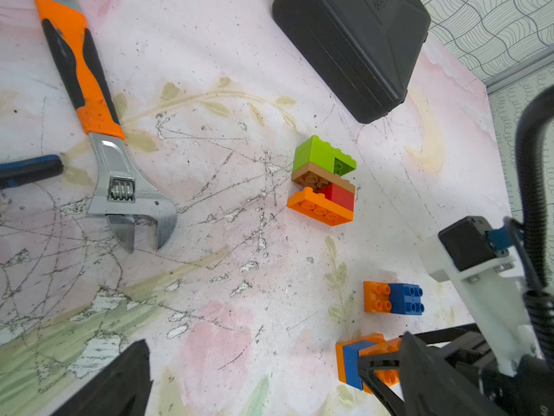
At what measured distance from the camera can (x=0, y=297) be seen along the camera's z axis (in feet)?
0.482

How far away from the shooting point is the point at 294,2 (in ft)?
0.940

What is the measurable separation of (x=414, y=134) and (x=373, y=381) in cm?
36.9

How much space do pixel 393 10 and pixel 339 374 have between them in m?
0.422

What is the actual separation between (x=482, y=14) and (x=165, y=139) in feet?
2.383

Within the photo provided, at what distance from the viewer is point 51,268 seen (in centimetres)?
16.1

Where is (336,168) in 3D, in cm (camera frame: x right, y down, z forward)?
(6.8, -4.2, 29.7)

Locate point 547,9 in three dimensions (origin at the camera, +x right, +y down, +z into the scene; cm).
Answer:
(57.3, -39.3, 55.1)

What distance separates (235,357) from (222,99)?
217 millimetres

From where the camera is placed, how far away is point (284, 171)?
275 mm

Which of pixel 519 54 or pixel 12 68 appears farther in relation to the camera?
pixel 519 54

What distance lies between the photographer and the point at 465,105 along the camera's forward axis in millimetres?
590

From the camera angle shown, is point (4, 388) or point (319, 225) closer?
point (4, 388)

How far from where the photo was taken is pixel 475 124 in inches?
23.57

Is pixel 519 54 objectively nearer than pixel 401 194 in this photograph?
No

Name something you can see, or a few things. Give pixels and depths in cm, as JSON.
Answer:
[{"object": "orange-handled wrench", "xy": [79, 71], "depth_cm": 18.0}]

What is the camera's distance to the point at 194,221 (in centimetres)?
21.4

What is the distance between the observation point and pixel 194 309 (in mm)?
200
